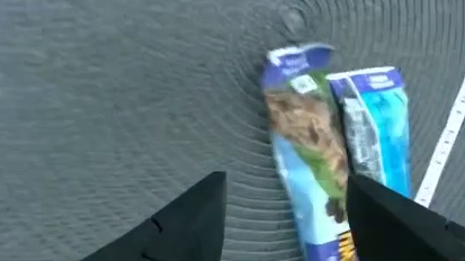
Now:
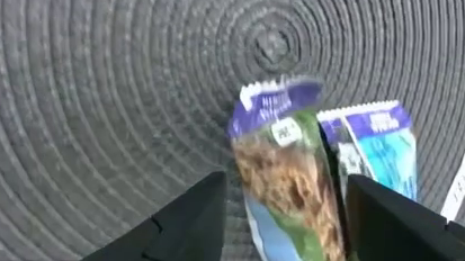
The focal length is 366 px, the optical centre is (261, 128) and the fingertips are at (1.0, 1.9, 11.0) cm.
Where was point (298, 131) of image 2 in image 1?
[314, 83]
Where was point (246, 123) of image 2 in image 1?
[274, 77]
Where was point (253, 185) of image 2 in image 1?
[279, 123]
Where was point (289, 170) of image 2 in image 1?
[307, 113]
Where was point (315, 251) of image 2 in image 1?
[328, 176]
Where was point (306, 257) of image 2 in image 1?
[321, 180]
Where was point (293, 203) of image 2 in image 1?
[310, 138]
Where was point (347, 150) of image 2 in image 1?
[352, 103]
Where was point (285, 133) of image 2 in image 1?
[303, 85]
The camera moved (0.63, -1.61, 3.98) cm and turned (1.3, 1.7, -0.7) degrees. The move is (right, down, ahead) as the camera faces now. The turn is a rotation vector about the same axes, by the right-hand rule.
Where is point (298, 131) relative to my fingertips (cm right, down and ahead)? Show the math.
In image 1: (314, 83)
Lens distortion: small
Without the rotation = (314, 83) rotated by (-1.3, -1.7, 0.7) degrees = (303, 92)
Disparity in y = 92 - 131 = -39 px
Pixels from centre = 92 - 128 = -36 px
Depth = (focal length · move down - pixels from centre · move ahead) / disparity = (366 · (-1.61) - (-36) · 3.98) / (-39) = (-589.26 - (-143.28)) / (-39) = -445.98 / (-39) = 11.4 cm
Right of the camera = (x - centre x) · depth / focal length = (298 - 261) · 11.4 / 366 = 1.2 cm
Down from the camera = (y - centre y) · depth / focal length = (131 - 128) · 11.4 / 366 = 0.1 cm
From the fingertips = (right, down, depth) - fingertips = (1.2, 0.1, 11.4) - (1.0, 1.9, 11.0) = (0.2, -1.8, 0.4) cm
Would closing now pinch that exact spot? maybe
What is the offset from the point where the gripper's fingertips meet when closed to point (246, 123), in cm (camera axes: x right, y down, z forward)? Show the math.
In image 1: (274, 77)
Lens distortion: small
Without the rotation = (274, 77) rotated by (-1.3, -1.7, 0.7) degrees = (264, 86)
Disparity in y = 86 - 123 = -37 px
Pixels from centre = 86 - 128 = -42 px
Depth = (focal length · move down - pixels from centre · move ahead) / disparity = (366 · (-1.61) - (-42) · 3.98) / (-37) = (-589.26 - (-167.16)) / (-37) = -422.1 / (-37) = 11.4 cm
Right of the camera = (x - centre x) · depth / focal length = (246 - 261) · 11.4 / 366 = -0.5 cm
Down from the camera = (y - centre y) · depth / focal length = (123 - 128) · 11.4 / 366 = -0.2 cm
From the fingertips = (right, down, depth) - fingertips = (-0.5, -0.2, 11.4) - (1.0, 1.9, 11.0) = (-1.5, -2.1, 0.4) cm
Would closing now pinch that exact spot? no
